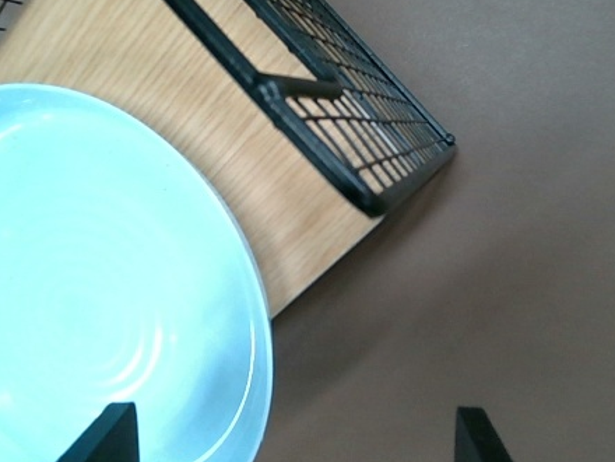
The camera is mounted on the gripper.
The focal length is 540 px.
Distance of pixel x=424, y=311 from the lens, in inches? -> I'd say 13.9 inches.
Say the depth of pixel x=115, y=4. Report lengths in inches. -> Depth: 7.9 inches.
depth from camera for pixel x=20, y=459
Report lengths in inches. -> Approximately 10.0 inches.
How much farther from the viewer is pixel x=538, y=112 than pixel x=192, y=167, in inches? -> The gap is 4.5 inches.
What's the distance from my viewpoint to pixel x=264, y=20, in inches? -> Estimated at 5.8 inches.
